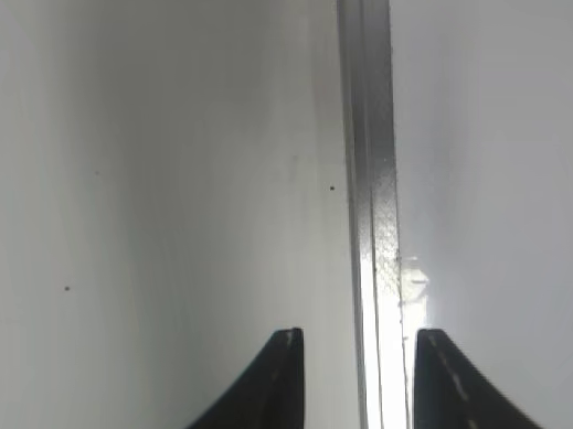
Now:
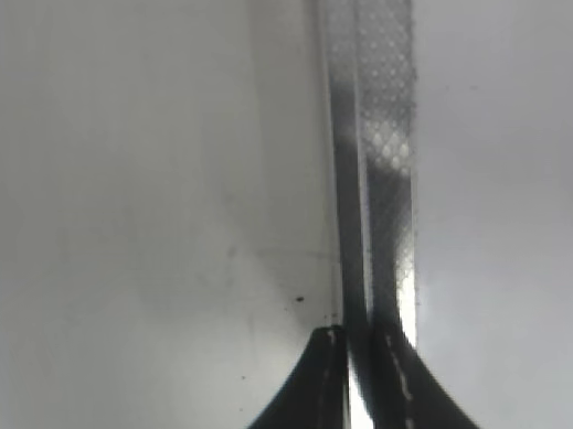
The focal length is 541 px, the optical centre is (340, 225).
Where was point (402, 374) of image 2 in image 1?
on the gripper
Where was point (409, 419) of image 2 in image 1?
on the gripper
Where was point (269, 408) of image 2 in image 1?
on the gripper
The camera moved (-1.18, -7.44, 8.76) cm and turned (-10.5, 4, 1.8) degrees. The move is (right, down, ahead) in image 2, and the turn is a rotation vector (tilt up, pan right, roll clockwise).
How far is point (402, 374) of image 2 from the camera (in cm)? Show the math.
In image 1: it moves with the camera, so can't triangulate
Estimated depth ≈ 9.4 cm
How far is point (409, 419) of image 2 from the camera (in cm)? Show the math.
In image 1: it moves with the camera, so can't triangulate
Estimated depth ≈ 8.1 cm
